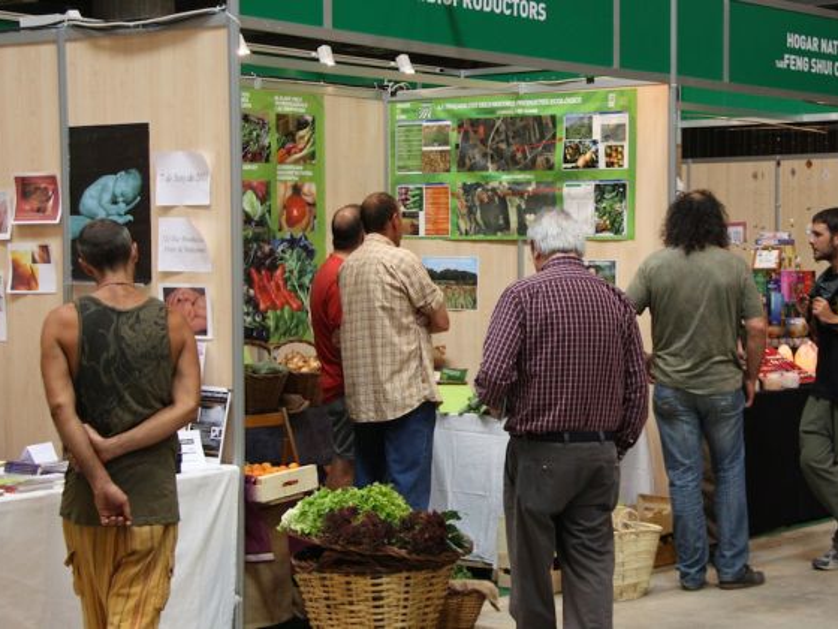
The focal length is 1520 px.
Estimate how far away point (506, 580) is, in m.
6.516
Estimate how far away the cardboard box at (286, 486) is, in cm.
557.0
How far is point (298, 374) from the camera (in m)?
6.090
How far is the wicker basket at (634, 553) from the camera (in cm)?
625.4
